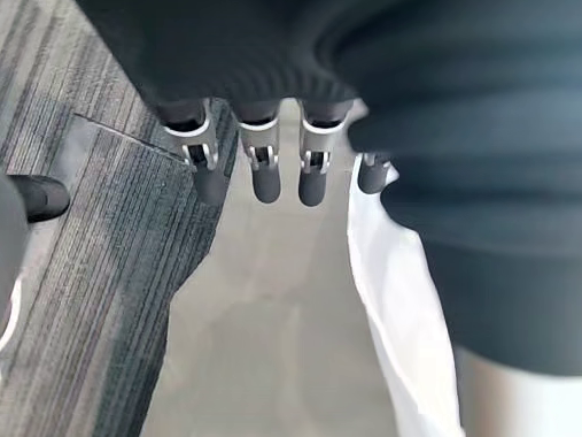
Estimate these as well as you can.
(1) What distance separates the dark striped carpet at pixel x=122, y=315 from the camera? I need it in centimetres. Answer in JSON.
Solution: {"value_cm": 56.8}
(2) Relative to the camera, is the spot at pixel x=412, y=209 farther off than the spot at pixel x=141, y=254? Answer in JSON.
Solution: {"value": false}
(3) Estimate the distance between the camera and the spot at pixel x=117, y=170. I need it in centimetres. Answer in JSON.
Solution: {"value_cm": 56.5}
